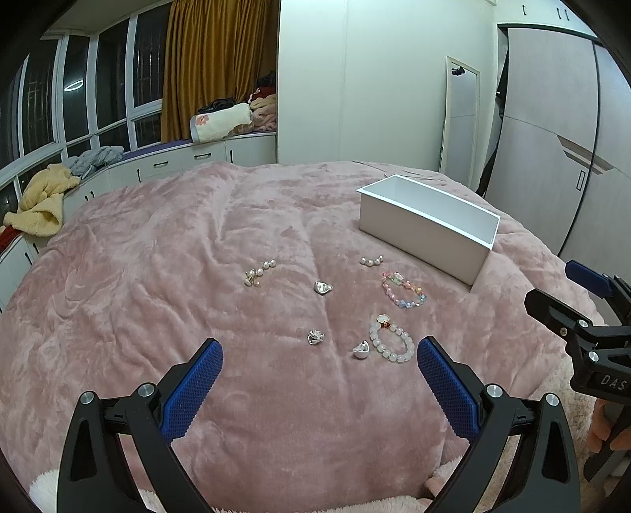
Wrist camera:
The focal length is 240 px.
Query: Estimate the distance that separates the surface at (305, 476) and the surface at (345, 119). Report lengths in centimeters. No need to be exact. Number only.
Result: 161
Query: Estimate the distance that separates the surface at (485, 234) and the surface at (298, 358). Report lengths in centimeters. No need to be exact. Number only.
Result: 49
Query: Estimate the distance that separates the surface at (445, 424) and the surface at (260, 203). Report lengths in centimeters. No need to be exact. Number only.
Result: 58
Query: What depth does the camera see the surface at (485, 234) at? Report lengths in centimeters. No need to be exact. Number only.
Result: 46
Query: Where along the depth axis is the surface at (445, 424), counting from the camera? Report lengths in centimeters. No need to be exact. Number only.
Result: 21
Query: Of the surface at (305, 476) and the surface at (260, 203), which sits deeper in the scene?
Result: surface at (260, 203)
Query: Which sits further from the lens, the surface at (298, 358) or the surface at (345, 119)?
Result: surface at (345, 119)
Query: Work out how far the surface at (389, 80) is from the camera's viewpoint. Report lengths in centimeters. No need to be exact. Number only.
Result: 116
